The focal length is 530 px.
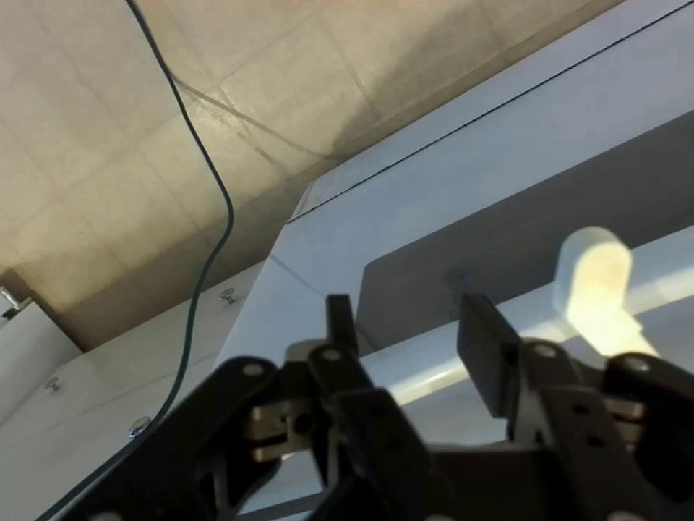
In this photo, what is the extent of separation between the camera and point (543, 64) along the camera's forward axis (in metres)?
0.751

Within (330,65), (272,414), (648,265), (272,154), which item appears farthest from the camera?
(272,154)

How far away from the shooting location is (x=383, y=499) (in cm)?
7.5

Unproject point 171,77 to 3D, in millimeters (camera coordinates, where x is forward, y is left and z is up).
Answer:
(1020, 343, 359)

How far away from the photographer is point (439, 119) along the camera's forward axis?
830mm

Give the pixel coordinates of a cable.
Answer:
[229,210]

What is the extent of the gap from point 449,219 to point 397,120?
55.2 centimetres

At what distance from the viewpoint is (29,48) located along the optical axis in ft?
3.388

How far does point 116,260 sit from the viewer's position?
124.9 centimetres

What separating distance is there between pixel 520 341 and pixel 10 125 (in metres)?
1.295

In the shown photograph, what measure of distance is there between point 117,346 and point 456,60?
0.865 metres

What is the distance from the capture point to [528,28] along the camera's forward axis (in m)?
0.908

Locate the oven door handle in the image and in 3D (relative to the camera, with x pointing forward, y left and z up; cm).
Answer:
(423, 383), at (25.6, -3.6, -5.9)

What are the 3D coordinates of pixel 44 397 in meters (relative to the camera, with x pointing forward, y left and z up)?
(1.068, 0.633, -0.287)

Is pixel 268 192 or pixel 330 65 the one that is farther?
pixel 268 192

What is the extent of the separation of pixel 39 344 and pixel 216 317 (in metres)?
0.689

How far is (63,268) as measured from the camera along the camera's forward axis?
128.2 centimetres

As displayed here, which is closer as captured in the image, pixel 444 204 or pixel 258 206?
pixel 444 204

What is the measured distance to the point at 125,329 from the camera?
1345 mm
